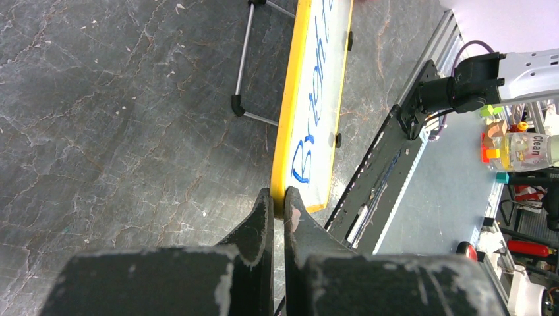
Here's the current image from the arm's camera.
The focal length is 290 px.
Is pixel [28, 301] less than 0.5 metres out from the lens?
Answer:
yes
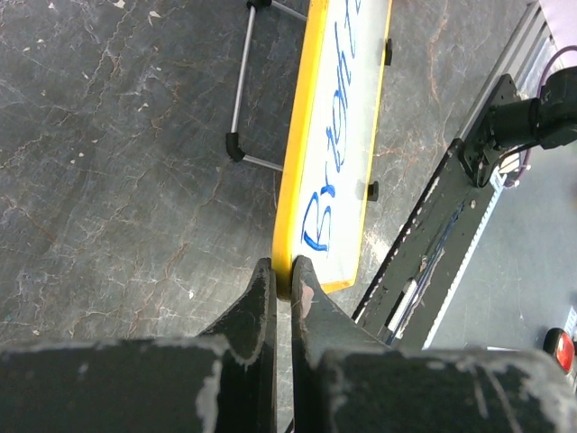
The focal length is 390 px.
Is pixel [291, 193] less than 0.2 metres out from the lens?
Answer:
yes
